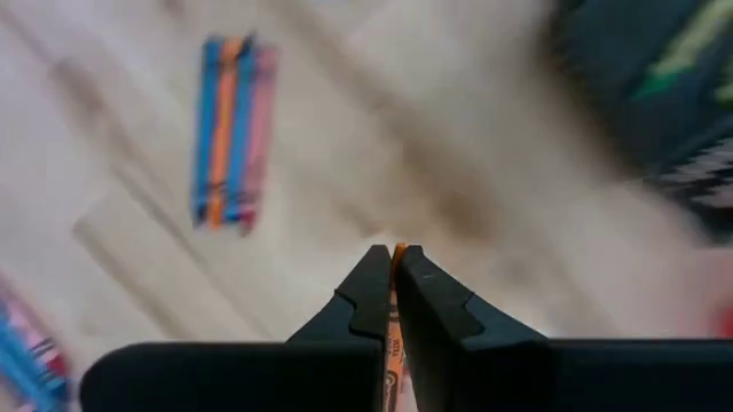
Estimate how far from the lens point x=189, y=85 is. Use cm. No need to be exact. about 19 cm
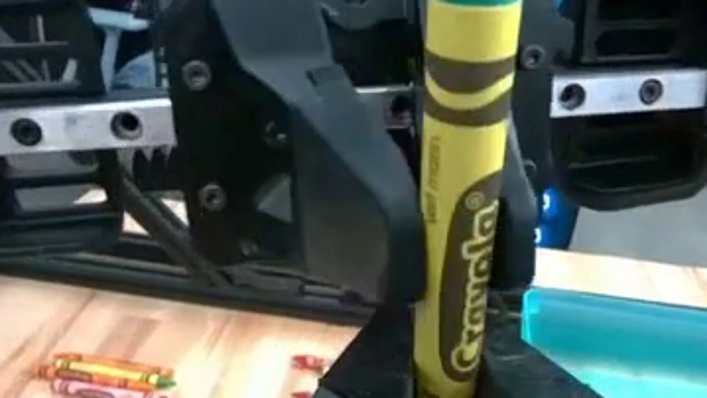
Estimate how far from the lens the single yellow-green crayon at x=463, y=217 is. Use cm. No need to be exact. about 7 cm
